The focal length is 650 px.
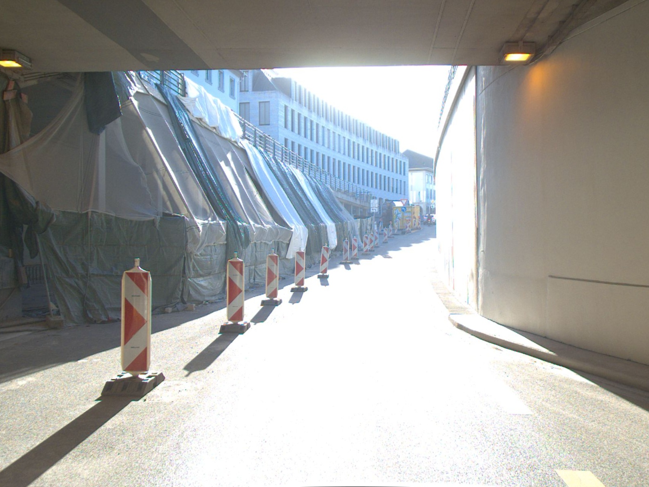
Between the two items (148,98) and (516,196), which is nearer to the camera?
(516,196)

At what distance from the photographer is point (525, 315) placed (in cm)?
1060

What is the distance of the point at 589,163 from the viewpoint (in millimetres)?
8979

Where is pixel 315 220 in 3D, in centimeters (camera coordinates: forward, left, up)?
(3427, 47, 111)

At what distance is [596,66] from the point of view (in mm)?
8820

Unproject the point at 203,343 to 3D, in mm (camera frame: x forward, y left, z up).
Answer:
(10181, 1867, -1458)

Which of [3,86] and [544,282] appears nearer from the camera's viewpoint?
[544,282]

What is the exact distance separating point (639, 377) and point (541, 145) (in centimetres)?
413

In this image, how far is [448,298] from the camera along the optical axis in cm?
1686

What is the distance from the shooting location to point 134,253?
44.8ft

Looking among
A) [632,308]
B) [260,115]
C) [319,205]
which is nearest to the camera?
[632,308]

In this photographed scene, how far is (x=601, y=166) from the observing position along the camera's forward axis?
876 centimetres

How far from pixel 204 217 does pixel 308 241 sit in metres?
14.6

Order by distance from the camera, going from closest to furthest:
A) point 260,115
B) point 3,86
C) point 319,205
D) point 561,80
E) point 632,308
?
point 632,308 < point 561,80 < point 3,86 < point 319,205 < point 260,115

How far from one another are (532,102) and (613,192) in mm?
2633

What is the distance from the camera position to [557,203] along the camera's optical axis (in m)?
9.71

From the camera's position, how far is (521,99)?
10770 millimetres

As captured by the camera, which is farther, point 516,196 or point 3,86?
point 3,86

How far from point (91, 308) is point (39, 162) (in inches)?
109

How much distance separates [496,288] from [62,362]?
24.3ft

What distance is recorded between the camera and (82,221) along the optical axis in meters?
12.7

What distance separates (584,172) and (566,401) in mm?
3863

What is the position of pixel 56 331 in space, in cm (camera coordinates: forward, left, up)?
(1129, 454, -142)
